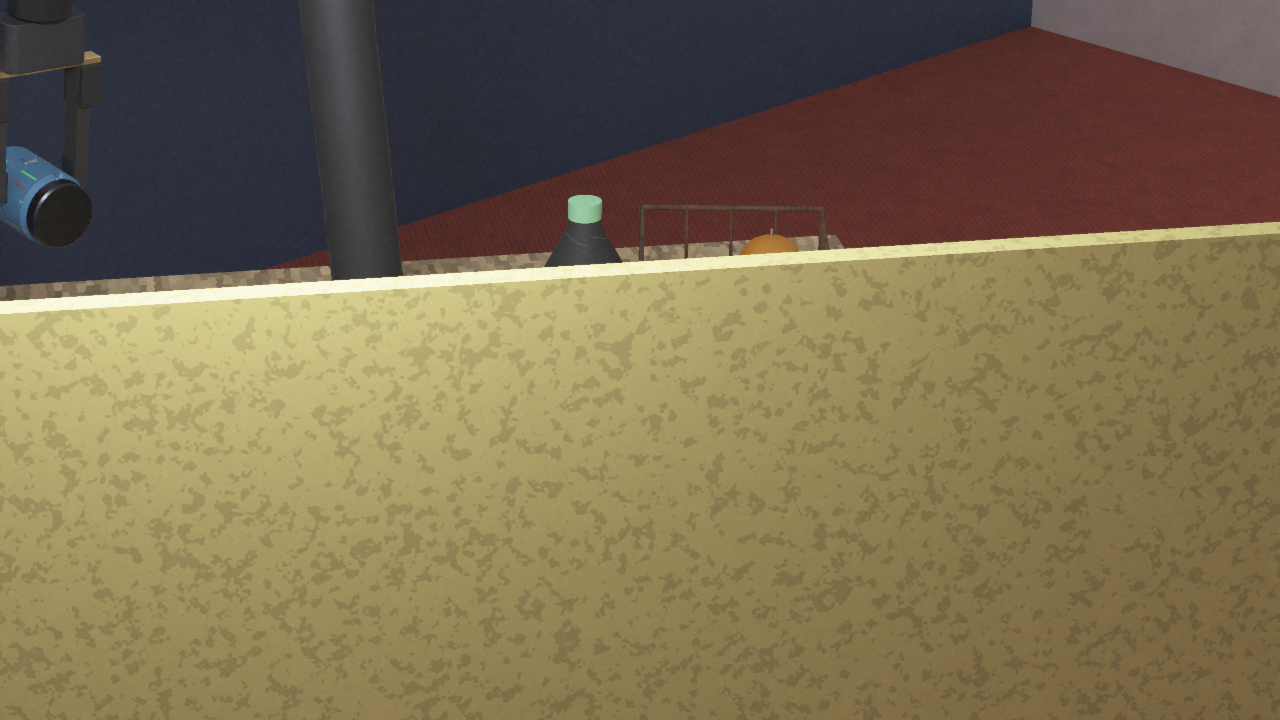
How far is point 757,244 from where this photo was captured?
126.12 inches

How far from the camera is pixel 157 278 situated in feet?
10.702

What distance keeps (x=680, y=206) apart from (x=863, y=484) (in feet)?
4.341

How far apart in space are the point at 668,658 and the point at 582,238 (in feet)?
2.322

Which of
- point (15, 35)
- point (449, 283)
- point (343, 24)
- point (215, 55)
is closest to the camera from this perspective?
point (449, 283)

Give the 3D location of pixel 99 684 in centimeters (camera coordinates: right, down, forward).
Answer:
(-35.1, 21.1, 191.0)

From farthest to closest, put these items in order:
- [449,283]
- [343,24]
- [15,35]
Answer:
[15,35] > [343,24] > [449,283]

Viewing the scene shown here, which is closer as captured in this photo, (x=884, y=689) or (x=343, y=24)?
(x=884, y=689)

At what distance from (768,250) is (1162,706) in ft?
3.933

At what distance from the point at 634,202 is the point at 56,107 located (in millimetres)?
1248

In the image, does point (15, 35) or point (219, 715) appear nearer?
point (219, 715)

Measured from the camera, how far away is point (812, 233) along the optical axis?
5615mm

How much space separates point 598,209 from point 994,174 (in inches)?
133.84

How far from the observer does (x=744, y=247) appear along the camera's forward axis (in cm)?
321.8

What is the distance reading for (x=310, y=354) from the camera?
1.845m

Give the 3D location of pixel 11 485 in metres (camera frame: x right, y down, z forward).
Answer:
(-0.393, 0.079, 1.843)

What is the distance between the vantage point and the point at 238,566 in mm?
1895

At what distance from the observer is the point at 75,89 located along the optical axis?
273.8 cm

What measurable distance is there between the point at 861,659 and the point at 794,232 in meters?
3.638

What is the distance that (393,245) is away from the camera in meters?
2.423

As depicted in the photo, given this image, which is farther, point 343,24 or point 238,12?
point 238,12

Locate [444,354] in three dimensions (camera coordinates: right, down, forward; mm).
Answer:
(-124, -3, 1862)

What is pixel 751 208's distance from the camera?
325.1cm
